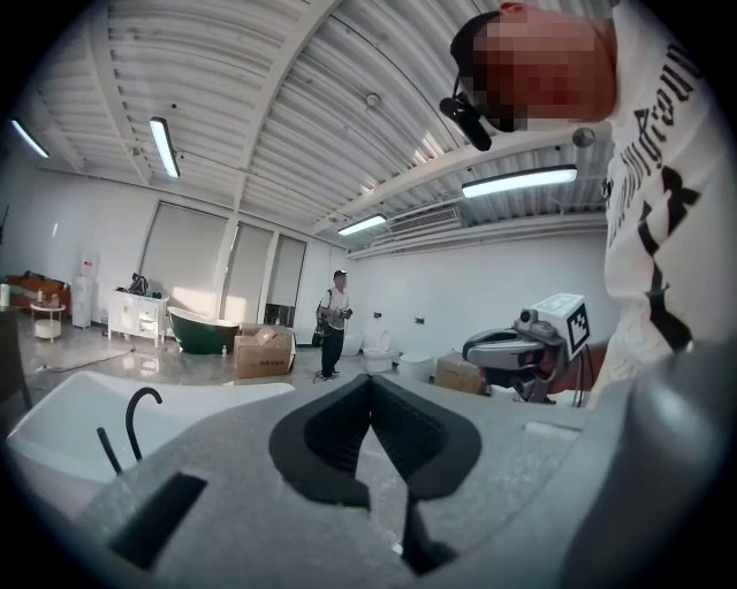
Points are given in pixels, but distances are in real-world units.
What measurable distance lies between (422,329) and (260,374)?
116.29 inches

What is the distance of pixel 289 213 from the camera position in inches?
133.72

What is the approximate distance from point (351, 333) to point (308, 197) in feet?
10.84

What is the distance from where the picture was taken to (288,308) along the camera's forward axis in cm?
398.7

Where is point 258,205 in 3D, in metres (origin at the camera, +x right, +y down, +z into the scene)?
(-2.342, -1.822, 3.073)

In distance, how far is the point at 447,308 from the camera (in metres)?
3.13

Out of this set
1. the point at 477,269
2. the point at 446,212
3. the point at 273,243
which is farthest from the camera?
the point at 273,243

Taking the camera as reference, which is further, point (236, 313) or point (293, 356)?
point (236, 313)

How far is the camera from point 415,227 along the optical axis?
2995 millimetres

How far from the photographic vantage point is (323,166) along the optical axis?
2000mm

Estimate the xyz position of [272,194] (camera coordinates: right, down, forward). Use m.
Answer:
(-1.801, -1.791, 2.723)

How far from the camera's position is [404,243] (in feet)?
11.42

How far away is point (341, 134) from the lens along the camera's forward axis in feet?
4.80

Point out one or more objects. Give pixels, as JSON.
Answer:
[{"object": "green tub", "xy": [209, 333]}]

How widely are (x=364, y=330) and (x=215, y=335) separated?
10.785ft

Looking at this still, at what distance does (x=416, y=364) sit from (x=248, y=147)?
12.078 feet

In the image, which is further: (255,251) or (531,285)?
(255,251)

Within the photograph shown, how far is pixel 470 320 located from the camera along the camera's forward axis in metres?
2.80
